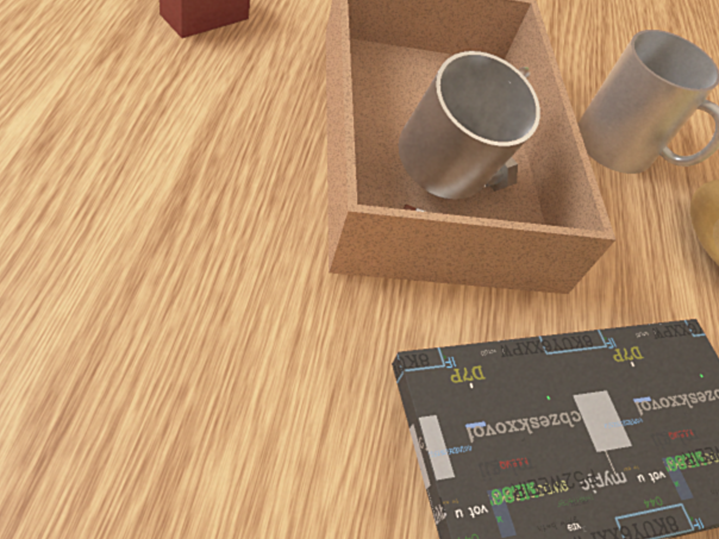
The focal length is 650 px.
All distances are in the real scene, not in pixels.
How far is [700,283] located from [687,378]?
0.413 feet

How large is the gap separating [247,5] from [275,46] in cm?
5.1

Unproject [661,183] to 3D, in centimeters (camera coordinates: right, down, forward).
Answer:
(29.8, -8.5, 64.4)

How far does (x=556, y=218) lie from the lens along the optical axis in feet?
1.818

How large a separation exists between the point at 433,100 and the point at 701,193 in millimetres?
312

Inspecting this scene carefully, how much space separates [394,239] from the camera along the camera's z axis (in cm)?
46.7

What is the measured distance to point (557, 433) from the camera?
439mm

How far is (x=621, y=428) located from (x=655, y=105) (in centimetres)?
29.5

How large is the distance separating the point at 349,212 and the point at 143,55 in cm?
29.1

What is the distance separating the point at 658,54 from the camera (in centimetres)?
62.3

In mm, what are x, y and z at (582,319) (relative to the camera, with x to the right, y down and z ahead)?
(180, 40, 526)

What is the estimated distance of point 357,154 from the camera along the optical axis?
574 millimetres

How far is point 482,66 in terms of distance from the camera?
1.664ft

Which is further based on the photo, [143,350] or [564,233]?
[564,233]

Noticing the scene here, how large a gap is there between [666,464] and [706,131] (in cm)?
42.6

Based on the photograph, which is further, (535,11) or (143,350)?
(535,11)

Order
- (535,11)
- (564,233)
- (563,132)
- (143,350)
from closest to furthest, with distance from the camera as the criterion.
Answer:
(143,350)
(564,233)
(563,132)
(535,11)

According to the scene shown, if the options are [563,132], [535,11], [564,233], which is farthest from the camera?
[535,11]

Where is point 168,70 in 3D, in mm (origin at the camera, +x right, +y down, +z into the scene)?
(-174, -181, 588)

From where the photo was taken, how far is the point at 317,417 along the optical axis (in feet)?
1.414

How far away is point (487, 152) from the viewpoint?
0.474 m

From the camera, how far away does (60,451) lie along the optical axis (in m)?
0.385
